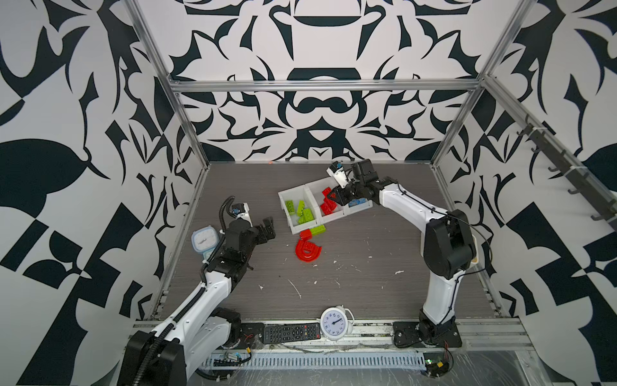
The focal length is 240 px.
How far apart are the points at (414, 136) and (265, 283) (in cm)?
94.4
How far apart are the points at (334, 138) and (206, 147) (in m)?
0.639
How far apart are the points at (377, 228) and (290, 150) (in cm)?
56.7
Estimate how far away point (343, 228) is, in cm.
100.5
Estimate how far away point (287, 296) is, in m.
0.833
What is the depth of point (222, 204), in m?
0.593
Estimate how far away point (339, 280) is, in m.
0.873
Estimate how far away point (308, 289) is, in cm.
85.6
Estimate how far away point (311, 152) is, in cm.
124.2
